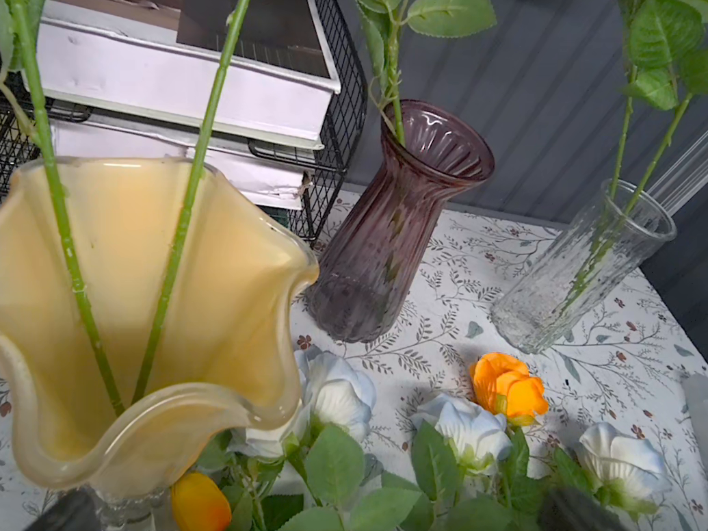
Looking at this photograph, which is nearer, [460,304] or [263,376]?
[263,376]

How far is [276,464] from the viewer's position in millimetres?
349

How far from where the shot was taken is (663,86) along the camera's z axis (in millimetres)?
346

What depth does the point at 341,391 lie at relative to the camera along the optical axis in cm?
37.5

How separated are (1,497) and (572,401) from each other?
1.800 feet

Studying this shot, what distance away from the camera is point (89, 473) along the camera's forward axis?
13.6 centimetres

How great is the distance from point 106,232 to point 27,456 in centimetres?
11.5

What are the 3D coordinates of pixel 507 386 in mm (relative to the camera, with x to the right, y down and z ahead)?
(144, 107, 457)

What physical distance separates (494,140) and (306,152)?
45.7cm

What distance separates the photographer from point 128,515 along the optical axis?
30.4cm

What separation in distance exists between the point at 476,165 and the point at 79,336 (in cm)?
30.6

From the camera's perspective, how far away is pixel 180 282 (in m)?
0.251

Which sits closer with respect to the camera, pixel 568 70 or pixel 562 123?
pixel 568 70

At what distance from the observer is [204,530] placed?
0.980ft

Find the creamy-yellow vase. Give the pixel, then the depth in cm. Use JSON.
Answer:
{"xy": [228, 303], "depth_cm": 23.9}

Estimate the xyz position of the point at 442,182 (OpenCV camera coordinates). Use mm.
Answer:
(63, -58, 344)

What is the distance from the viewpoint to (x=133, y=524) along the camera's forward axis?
307 millimetres

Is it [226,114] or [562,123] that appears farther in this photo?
[562,123]
